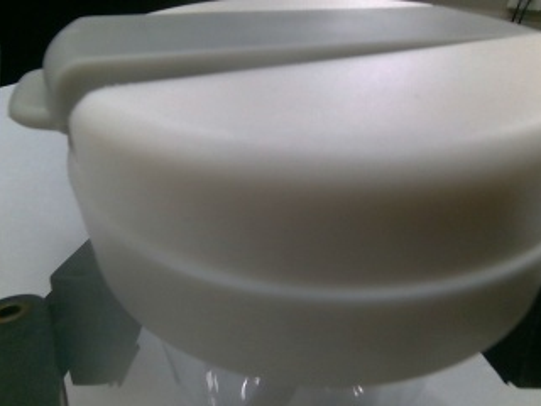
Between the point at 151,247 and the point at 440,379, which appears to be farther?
the point at 440,379

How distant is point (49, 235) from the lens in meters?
0.188

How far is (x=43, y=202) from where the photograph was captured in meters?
0.211

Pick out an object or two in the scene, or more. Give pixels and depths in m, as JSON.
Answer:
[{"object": "lid", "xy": [327, 195], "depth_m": 0.045}]

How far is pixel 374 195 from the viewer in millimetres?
45

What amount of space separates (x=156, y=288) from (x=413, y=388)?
114mm

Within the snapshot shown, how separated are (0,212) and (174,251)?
0.206 metres

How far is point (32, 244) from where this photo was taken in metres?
0.183

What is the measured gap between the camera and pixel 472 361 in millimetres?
139

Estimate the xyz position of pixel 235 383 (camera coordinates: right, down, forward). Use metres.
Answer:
(-0.012, 0.064, 0.130)

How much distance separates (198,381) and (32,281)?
0.307ft

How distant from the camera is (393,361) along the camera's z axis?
58 mm

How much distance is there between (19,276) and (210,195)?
16.6 cm

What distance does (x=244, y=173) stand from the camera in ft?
0.147

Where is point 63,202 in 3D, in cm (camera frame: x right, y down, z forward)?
(-12.1, 0.0, 21.1)

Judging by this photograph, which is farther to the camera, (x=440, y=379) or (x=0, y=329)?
(x=440, y=379)

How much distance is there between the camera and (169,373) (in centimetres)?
13.2

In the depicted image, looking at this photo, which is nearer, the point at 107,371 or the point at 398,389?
the point at 107,371
